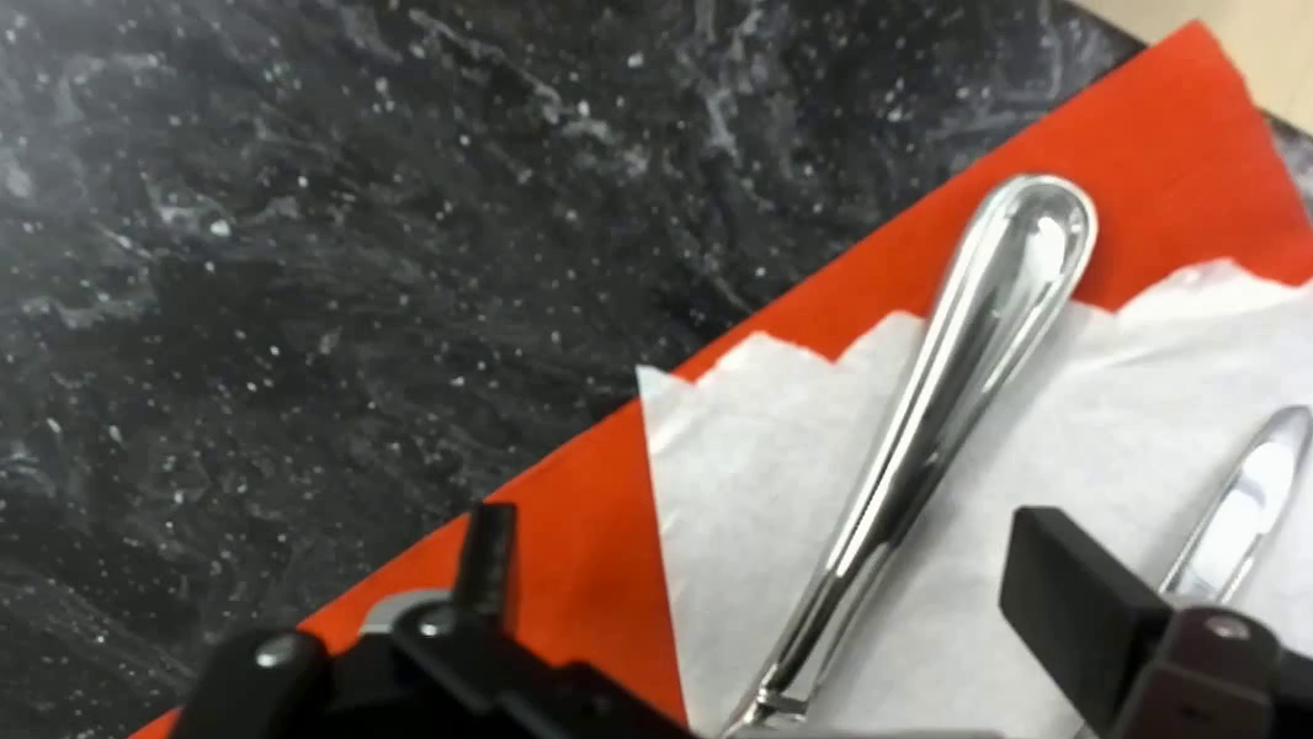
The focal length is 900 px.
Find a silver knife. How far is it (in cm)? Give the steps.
Position in the image: (918, 436)
Endpoints: (797, 721), (1059, 179)
Size in the image = sqrt((1059 - 797)^2 + (721 - 179)^2) = 602 px
Real size: about 11.0 cm
Depth = focal length * real size / size in the image = 900 * 11.0 / 602 = 16.4 cm
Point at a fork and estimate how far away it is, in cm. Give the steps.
Position in the image: (1238, 511)
Endpoints: (1218, 492), (1275, 527)
Size in the image = sqrt((1275 - 1218)^2 + (527 - 492)^2) = 67 px
Real size: about 1.3 cm
Depth = focal length * real size / size in the image = 900 * 1.3 / 67 = 17.5 cm
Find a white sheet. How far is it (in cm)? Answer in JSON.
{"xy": [738, 493], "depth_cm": 17.0}
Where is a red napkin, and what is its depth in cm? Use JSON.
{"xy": [593, 542], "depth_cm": 17.3}
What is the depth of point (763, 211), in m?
0.164
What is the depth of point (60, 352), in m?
0.170
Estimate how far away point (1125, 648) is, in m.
0.126
